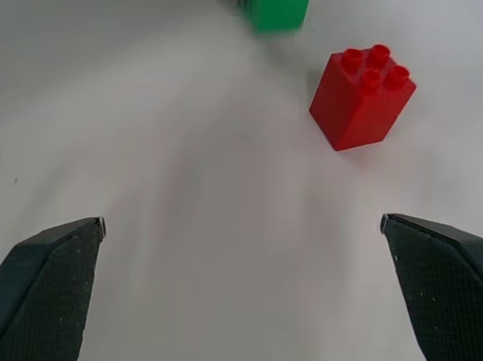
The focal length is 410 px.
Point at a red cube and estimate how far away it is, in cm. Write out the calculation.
Location: (364, 89)
Edge pixels: (329, 141), (387, 49)
Apparent size = √((387 − 329)² + (141 − 49)²) = 109 px
Physical size ≈ 5.0 cm
Distance = focal length × physical size ÷ apparent size = 410 × 5.0 ÷ 109 = 18.8 cm
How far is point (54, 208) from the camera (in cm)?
17.1
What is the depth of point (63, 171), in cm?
18.3
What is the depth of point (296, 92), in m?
0.23
